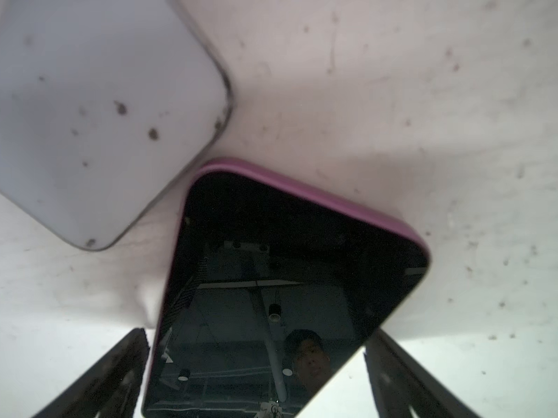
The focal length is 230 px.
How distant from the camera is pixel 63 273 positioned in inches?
2.82

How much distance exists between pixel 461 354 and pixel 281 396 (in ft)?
0.227

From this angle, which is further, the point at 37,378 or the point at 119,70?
the point at 37,378

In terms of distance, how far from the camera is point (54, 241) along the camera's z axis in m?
0.065

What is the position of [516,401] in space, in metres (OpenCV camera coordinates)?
(0.099, 0.075, 0.110)

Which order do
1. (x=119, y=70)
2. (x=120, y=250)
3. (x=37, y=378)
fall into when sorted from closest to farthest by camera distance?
(x=119, y=70), (x=120, y=250), (x=37, y=378)

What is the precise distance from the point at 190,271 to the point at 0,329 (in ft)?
0.298

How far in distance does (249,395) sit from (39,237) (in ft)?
0.300

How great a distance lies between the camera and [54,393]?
10.5cm

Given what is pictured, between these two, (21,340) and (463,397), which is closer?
(21,340)

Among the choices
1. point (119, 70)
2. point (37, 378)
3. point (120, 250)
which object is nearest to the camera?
point (119, 70)

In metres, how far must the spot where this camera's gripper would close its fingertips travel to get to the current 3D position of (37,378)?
0.104

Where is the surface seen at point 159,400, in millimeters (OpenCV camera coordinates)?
(-51, 76, 95)

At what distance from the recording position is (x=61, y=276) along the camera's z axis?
0.072m

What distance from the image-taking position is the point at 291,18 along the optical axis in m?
0.045

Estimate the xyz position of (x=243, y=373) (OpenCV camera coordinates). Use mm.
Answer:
(-14, 58, 88)

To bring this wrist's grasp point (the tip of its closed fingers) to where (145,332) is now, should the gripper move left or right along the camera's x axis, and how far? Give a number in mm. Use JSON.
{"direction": "left", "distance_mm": 41}

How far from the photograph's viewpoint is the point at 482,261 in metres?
0.075

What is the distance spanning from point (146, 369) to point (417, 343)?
0.105m

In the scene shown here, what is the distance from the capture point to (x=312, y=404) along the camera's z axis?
0.362 feet

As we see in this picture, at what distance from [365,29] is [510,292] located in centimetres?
8.6

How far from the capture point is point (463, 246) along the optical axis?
72mm

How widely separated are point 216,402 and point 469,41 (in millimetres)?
132

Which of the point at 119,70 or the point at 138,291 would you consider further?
the point at 138,291

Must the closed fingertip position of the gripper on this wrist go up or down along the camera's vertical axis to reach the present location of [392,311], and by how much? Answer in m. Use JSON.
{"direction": "up", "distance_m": 0.021}

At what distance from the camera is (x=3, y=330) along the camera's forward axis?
8.4cm

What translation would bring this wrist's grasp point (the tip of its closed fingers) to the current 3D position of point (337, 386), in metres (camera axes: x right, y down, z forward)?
(0.035, 0.021, 0.009)
